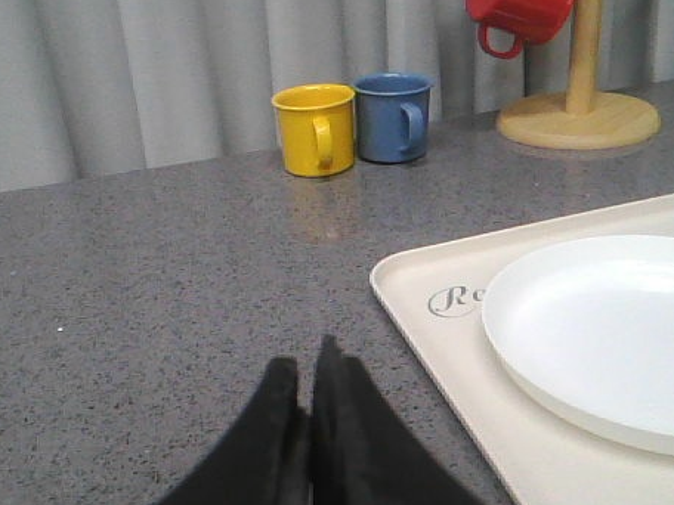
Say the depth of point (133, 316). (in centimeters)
About 47.0 cm.
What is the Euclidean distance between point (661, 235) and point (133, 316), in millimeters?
I'd say 359 mm.
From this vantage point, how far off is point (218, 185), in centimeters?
Roughly 66.8 cm from the viewpoint.
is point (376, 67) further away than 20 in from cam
Yep
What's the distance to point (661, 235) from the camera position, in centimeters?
It's about 50.3 cm away.
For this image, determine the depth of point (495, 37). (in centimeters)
The depth is 71.4 cm.
